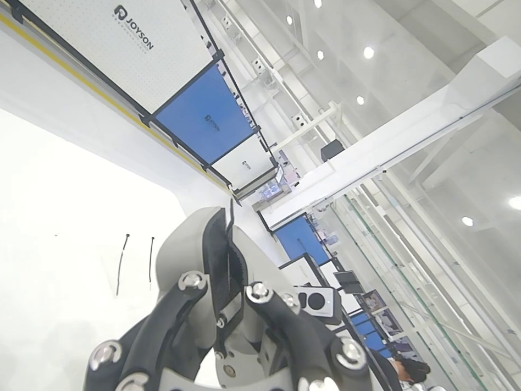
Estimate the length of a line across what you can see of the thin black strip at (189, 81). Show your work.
Actual size ≈ 77.5 cm
Endpoints: (153, 115), (222, 52)
Size in the image = √((222 - 153)² + (115 - 52)²) = 93 px
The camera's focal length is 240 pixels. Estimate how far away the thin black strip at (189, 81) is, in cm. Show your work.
Distance = focal length × actual size / size in the image = 240 × 77.5 / 93 = 200.0 cm
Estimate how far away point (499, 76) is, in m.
2.023
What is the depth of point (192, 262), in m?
0.099
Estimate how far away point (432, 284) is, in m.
4.380
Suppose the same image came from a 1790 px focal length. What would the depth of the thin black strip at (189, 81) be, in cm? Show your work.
Distance = focal length × actual size / size in the image = 1790 × 77.5 / 93 = 1491.7 cm
